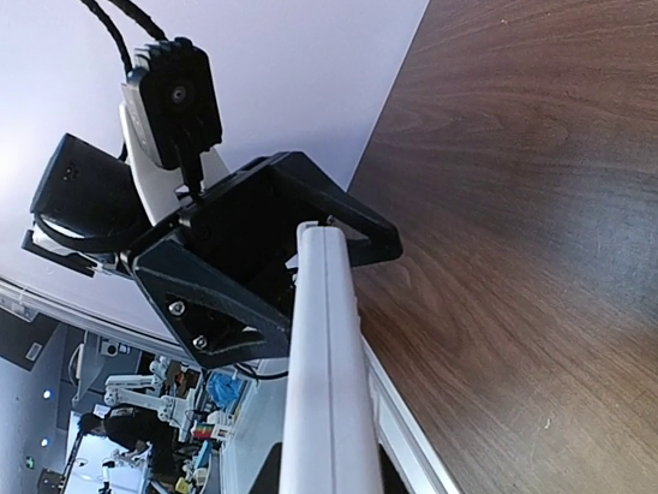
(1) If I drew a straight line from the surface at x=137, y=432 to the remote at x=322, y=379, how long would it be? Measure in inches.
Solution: Around 146.8 inches
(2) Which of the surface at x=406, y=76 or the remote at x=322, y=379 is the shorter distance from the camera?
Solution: The remote at x=322, y=379
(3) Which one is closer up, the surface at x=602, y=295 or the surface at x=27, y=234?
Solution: The surface at x=602, y=295
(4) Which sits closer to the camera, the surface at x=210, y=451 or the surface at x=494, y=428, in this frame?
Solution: The surface at x=494, y=428
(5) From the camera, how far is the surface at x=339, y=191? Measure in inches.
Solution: Around 7.3 inches
